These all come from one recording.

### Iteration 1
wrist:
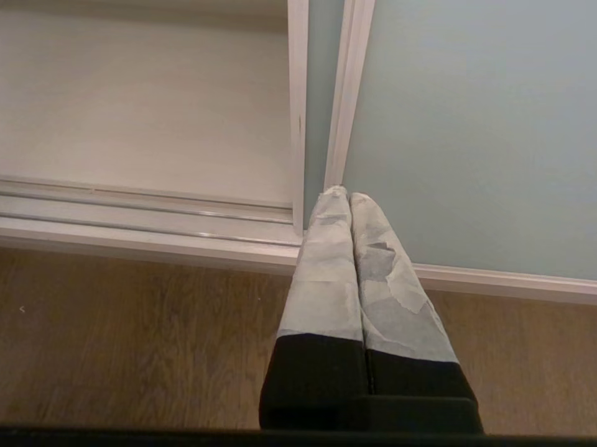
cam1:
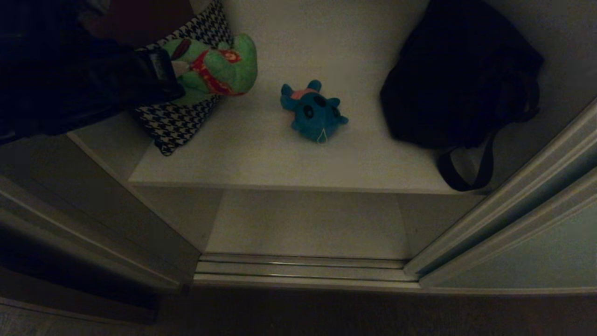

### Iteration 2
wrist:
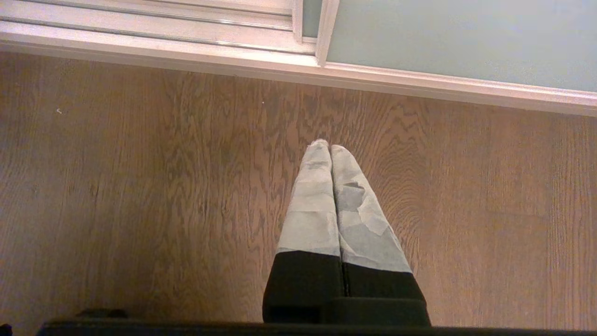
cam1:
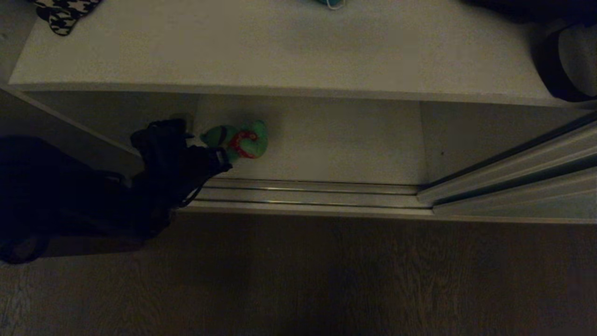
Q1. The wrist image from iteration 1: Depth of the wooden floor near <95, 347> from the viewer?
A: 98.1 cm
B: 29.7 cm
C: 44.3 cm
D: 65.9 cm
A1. D: 65.9 cm

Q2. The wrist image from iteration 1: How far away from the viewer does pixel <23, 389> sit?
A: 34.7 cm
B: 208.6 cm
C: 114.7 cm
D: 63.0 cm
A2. D: 63.0 cm

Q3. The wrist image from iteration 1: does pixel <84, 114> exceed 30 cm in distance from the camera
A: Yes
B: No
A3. A: Yes

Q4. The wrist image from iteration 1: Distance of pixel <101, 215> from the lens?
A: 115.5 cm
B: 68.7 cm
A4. B: 68.7 cm

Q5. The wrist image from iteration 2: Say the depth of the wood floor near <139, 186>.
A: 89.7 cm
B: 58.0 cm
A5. B: 58.0 cm

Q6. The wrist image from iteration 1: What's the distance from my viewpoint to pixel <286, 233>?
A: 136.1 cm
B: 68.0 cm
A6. B: 68.0 cm

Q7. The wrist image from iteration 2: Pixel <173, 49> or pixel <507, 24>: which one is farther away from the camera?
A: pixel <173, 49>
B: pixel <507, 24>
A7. A: pixel <173, 49>

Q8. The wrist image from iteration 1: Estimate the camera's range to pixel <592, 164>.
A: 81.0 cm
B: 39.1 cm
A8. B: 39.1 cm

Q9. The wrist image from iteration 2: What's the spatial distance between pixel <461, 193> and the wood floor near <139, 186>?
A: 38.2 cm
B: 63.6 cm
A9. B: 63.6 cm

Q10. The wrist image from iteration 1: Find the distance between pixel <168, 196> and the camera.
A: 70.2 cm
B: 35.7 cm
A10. A: 70.2 cm

